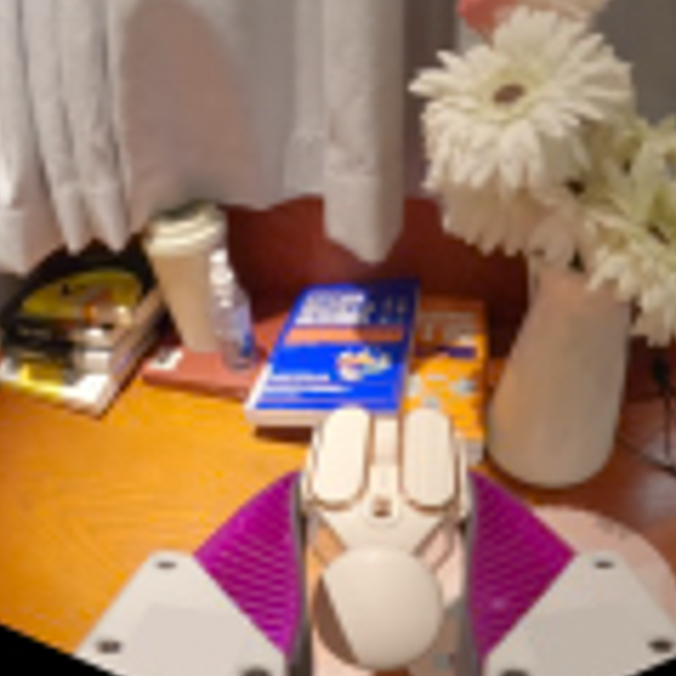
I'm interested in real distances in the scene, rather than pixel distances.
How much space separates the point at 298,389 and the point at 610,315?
282 millimetres

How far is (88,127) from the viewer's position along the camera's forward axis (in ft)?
1.200

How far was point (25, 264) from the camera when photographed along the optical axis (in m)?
0.409

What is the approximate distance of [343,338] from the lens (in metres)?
0.517

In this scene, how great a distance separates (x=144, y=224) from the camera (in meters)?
0.461

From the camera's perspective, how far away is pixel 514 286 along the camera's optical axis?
0.558 metres

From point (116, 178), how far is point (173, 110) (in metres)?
0.081

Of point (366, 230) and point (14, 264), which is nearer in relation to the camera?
point (366, 230)

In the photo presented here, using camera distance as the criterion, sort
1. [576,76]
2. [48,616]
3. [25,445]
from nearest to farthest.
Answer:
[576,76]
[48,616]
[25,445]

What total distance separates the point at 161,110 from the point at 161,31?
0.076 m

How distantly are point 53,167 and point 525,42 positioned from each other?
1.314ft

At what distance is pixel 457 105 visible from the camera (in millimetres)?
238

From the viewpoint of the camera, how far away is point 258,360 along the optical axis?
537 mm

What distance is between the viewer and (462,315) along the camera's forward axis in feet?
1.814

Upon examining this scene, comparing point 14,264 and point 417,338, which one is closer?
point 14,264

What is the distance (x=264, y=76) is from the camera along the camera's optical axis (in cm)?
41.9

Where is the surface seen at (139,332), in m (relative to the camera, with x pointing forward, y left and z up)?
(0.565, 0.239, 0.003)

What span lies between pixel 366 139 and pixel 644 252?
0.205 m

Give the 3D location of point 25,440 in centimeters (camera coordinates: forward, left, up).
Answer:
(49.2, 37.0, -12.9)

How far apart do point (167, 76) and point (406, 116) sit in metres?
0.212

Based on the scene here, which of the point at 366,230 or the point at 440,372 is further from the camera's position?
the point at 440,372

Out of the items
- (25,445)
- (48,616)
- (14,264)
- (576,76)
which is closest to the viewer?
(576,76)

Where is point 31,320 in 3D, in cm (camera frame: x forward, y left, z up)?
(55.9, 40.2, 1.2)
